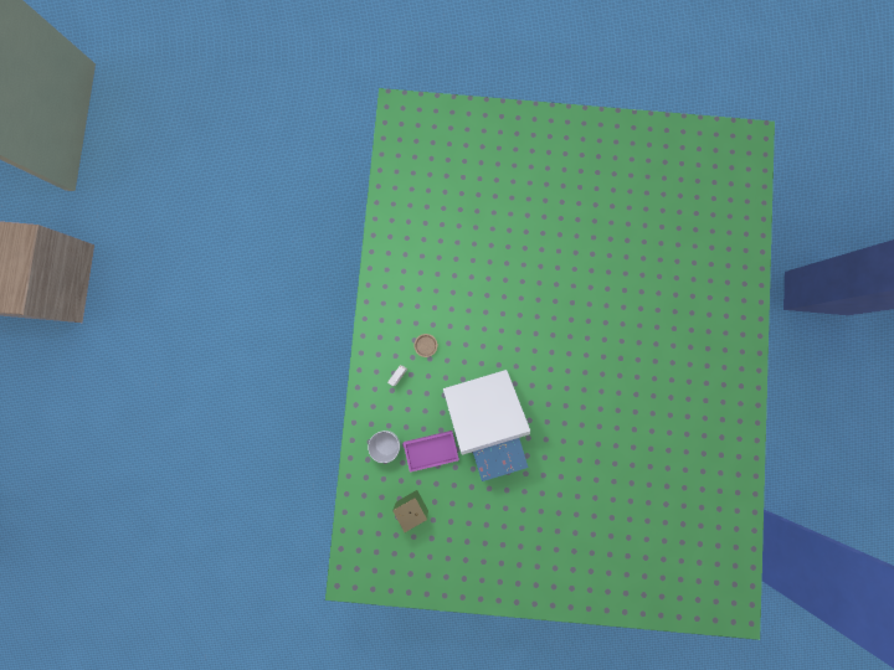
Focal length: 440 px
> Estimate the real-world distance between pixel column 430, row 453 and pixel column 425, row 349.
261 mm
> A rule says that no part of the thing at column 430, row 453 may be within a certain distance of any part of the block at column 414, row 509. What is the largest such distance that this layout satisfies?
50 mm
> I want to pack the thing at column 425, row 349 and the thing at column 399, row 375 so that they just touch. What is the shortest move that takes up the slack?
46 mm
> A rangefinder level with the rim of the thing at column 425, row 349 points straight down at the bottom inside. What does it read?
13 mm
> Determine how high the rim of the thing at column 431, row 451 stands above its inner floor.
18 mm
